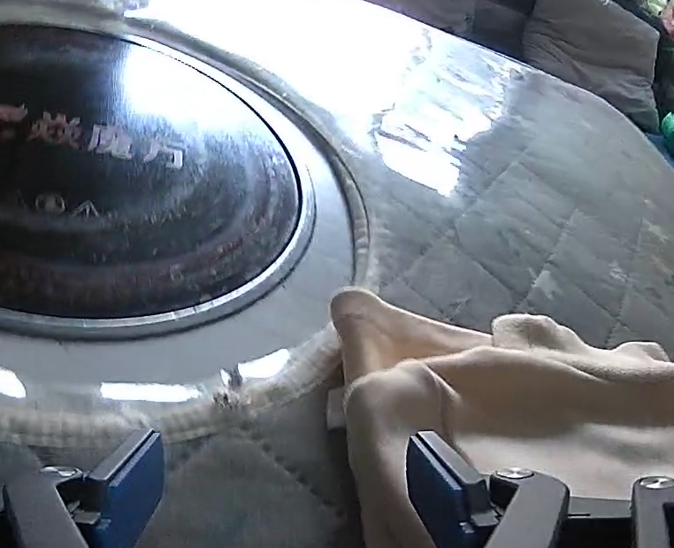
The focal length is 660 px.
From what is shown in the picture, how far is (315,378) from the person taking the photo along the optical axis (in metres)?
0.230

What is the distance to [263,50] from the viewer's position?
424 mm

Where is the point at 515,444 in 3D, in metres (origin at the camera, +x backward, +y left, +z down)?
(-0.222, -0.064, 0.060)

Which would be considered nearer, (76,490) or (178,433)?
(76,490)

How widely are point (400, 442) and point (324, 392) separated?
0.139 ft

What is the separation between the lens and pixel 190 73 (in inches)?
14.30

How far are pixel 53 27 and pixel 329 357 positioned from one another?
26.3cm

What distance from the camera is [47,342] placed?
0.196m

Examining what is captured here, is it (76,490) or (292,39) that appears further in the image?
(292,39)

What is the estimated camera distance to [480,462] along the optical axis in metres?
0.207

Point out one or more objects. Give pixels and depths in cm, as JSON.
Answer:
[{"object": "quilted grey table cover", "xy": [504, 229], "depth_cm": 37.4}, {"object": "cream garment", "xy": [548, 415], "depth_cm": 23.7}, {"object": "black round hob", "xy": [53, 185], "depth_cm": 25.0}]

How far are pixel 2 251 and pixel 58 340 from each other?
0.044 metres

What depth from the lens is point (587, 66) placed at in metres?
2.084

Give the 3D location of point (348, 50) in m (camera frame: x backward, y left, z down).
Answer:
(-0.485, -0.011, -0.171)

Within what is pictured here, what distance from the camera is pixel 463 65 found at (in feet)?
1.904

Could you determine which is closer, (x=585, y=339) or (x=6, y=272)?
(x=6, y=272)

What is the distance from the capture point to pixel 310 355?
0.778 feet

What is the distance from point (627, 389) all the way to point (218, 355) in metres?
0.174
